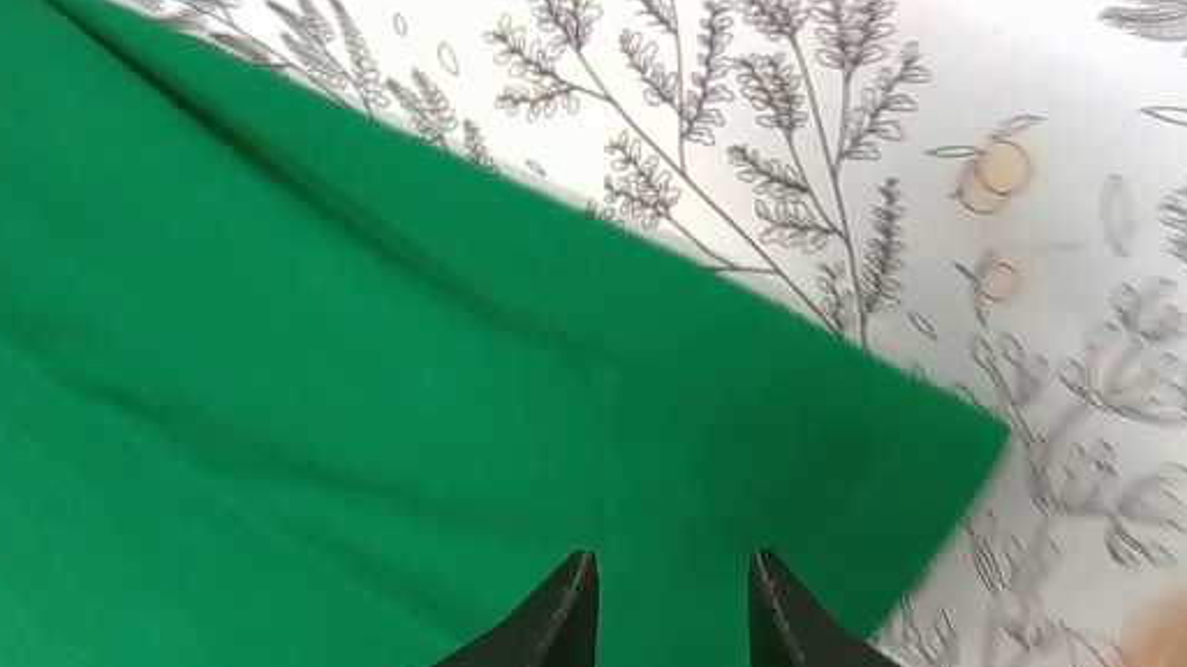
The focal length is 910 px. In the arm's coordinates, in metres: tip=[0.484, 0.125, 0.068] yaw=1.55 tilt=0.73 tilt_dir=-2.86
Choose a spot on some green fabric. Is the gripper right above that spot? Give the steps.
Green fabric: at (295, 385)
Where the gripper would land: (731, 502)
Gap right in the image ≈ -0.103 m
Gap up in the image ≈ 0.022 m
Image right, in the arm's axes = (cos(yaw), sin(yaw)) = (cos(1.55), sin(1.55)) = (0.021, 1.000)
Image up, in the arm's axes = (-sin(yaw), cos(yaw)) = (-1.000, 0.021)
Move = gap right × image right + gap up × image up = -0.103 × (0.021, 1.000) + 0.022 × (-1.000, 0.021) = (-0.024, -0.103) m
Target = tip + move = (0.484, 0.125) + (-0.024, -0.103) = (0.460, 0.022) m
Distance to move = √((-0.024)² + (-0.103)²) = 0.106 m
Lined up (within 0.02 m)? 0.106 ≥ 0.02, so no
